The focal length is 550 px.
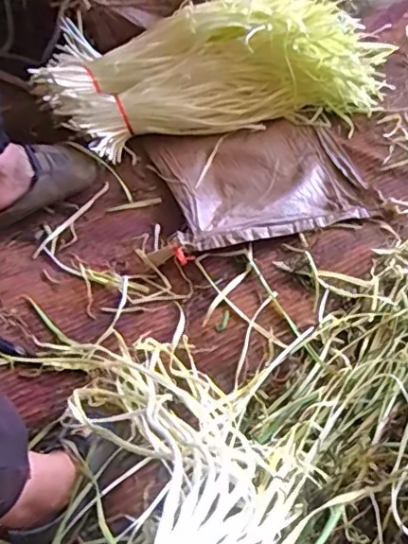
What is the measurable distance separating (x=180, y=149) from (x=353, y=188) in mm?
320

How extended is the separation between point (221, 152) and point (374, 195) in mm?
284

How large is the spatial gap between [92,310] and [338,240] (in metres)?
0.396

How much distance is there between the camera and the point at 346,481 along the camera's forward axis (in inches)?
23.34

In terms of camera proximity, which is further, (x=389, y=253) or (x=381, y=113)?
(x=381, y=113)

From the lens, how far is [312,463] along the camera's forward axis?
0.632 meters

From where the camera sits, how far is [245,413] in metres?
0.714

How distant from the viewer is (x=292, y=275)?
0.849 metres

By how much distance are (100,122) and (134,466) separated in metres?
0.588

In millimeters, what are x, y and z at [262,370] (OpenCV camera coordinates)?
(84, 136, 747)

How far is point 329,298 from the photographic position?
0.821 meters

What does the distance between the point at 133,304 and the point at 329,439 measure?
0.351m

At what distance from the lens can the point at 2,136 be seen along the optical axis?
90.2cm

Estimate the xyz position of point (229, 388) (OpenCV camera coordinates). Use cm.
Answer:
(3.9, 16.0, 75.0)

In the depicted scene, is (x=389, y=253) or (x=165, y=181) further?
(x=165, y=181)

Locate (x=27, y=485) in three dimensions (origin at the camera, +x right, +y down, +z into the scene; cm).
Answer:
(-16.1, 20.5, 55.4)

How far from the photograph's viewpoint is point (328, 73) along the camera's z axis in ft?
3.288

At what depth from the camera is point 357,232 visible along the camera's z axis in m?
0.902

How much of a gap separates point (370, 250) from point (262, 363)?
0.901 ft

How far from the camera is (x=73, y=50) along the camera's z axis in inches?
42.74
